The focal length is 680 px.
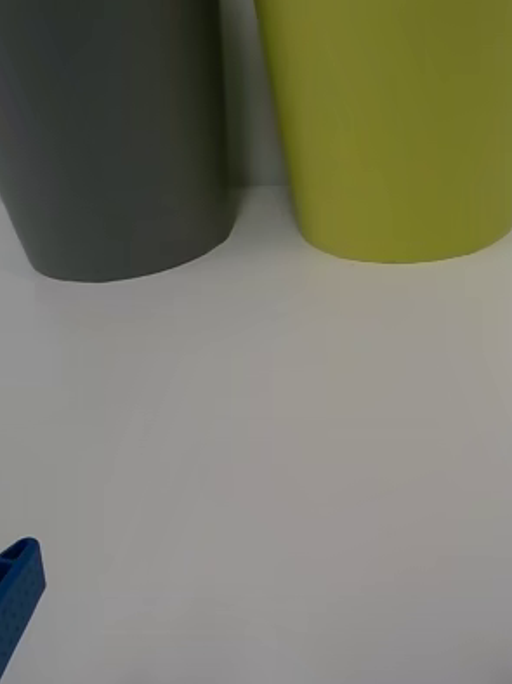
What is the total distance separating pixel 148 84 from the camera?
1.343 feet

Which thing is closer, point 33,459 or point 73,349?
point 33,459

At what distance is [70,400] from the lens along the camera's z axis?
35.4cm

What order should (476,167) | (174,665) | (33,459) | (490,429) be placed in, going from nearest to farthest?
1. (174,665)
2. (490,429)
3. (33,459)
4. (476,167)

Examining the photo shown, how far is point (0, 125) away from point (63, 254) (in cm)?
8.9

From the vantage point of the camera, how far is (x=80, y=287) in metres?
0.470

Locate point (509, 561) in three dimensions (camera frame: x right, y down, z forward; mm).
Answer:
(89, 78, 233)

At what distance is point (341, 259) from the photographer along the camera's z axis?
45.5 centimetres

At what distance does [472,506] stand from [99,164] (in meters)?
0.301

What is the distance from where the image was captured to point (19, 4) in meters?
0.367

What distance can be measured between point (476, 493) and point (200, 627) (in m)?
0.117

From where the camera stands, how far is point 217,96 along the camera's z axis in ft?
1.517

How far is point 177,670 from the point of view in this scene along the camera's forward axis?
0.216 metres

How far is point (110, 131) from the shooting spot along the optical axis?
415 millimetres

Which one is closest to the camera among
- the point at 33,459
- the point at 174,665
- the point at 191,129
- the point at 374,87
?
the point at 174,665

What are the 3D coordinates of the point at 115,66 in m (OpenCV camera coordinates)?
(-0.080, -0.157, 0.395)

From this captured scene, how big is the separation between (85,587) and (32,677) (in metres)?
0.036

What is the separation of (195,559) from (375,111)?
26.8 cm

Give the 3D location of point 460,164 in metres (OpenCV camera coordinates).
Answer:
(0.123, -0.107, 0.403)

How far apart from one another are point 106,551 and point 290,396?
115 mm

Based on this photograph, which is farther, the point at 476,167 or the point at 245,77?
the point at 245,77

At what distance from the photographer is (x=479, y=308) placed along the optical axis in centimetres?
38.0

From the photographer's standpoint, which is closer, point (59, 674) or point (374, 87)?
point (59, 674)
